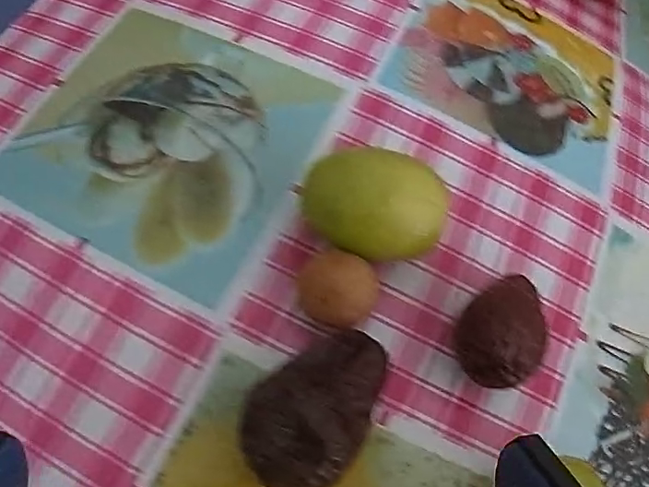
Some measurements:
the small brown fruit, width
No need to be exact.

3 cm

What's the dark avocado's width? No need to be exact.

4 cm

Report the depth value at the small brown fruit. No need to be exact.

18 cm

